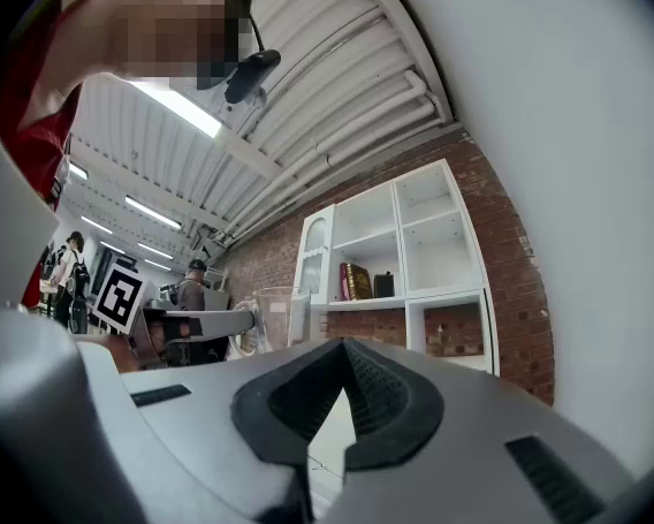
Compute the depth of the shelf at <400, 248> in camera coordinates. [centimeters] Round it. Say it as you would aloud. seventy-two centimetres
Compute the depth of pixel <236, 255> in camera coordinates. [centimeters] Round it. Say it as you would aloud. three hundred twenty-nine centimetres
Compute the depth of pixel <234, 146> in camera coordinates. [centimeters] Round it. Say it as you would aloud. one hundred fifty-nine centimetres
